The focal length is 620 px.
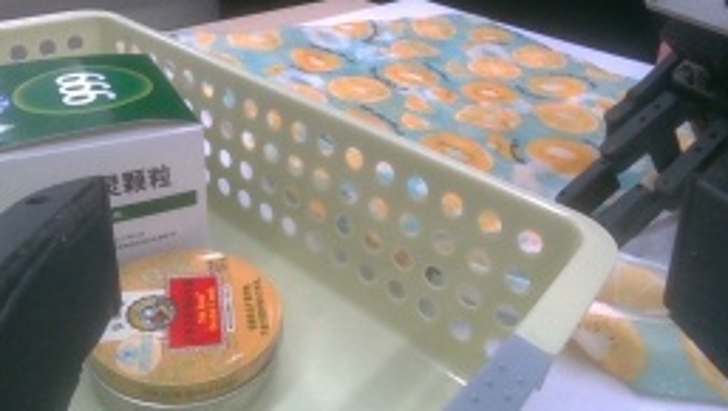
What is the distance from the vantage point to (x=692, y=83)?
315 millimetres

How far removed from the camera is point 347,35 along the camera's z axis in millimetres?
585

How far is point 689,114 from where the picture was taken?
1.054 ft

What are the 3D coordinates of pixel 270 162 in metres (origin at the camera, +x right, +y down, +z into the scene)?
(-0.042, -0.019, 0.273)

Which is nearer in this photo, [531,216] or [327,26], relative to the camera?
[531,216]

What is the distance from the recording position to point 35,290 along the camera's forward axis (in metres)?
0.070

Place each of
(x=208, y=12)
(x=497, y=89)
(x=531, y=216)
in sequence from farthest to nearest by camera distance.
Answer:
(x=208, y=12)
(x=497, y=89)
(x=531, y=216)

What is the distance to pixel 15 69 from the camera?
25.6 cm

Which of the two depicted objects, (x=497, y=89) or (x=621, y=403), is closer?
(x=621, y=403)

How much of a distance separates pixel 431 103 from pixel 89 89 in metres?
0.285

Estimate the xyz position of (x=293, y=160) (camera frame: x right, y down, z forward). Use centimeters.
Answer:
(-3.1, -2.0, 26.6)

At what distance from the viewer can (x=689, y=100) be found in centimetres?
32.0

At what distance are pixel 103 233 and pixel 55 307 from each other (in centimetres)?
1.6

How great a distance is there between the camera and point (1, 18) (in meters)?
1.454

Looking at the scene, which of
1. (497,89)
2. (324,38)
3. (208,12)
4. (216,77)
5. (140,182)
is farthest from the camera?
(208,12)

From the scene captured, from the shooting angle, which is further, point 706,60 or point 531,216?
point 706,60

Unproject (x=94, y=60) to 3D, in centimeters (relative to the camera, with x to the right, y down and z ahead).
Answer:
(-12.3, -6.6, 27.0)

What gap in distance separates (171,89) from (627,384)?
0.220 metres

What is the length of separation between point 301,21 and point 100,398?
52.2 cm

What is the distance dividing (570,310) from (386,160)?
9.7cm

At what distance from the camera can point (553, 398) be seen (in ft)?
0.799

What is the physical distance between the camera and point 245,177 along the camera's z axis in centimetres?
28.9
